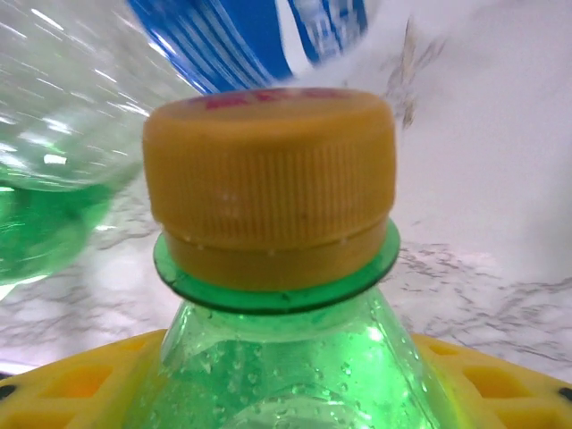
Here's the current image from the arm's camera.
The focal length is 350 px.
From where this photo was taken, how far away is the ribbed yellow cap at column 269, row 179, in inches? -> approximately 2.5 inches
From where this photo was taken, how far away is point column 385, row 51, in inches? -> approximately 4.8 inches
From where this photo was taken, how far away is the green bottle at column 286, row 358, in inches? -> approximately 2.8 inches
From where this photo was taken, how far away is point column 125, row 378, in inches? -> approximately 2.6 inches
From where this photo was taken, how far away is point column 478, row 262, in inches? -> approximately 5.4 inches
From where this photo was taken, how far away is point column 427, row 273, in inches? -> approximately 5.6 inches
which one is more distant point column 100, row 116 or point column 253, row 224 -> point column 100, row 116
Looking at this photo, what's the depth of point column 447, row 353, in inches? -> approximately 3.1 inches
